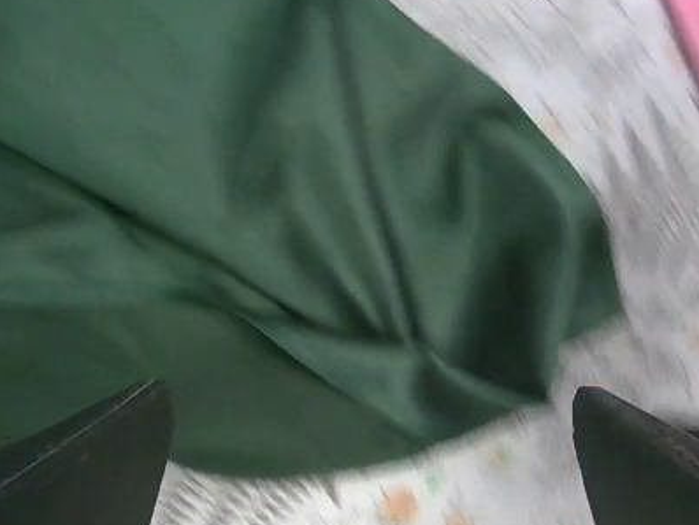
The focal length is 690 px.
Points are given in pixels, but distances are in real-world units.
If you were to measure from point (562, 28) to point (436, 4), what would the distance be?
0.069 metres

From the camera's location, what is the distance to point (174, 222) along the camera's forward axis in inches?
11.13

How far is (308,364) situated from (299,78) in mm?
121

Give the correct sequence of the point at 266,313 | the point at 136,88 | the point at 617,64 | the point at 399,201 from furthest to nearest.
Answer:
the point at 617,64 > the point at 399,201 > the point at 266,313 > the point at 136,88

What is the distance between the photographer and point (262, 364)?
0.298m

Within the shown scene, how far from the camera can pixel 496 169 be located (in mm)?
334

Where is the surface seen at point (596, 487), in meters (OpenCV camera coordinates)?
(0.048, 0.044, 0.129)

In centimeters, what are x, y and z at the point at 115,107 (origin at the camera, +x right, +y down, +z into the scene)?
(-9.0, -5.9, 27.3)

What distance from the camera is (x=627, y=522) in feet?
0.369

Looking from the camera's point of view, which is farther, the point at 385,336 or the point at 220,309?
the point at 385,336

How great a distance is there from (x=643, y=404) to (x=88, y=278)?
0.979 feet

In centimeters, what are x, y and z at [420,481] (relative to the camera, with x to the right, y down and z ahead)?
(3.5, 10.8, 33.2)

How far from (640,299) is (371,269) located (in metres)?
0.161

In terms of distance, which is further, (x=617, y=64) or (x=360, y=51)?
(x=617, y=64)

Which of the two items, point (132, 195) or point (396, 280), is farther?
point (396, 280)

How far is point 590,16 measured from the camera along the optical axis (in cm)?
34.6

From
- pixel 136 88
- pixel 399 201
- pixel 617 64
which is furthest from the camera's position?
pixel 617 64

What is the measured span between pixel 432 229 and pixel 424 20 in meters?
0.093

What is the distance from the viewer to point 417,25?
12.36 inches

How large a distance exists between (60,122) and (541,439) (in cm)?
27.1

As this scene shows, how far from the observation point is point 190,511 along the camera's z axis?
0.293m

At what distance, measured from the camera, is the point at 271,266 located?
0.977 feet

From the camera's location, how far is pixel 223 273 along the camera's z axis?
0.957 feet
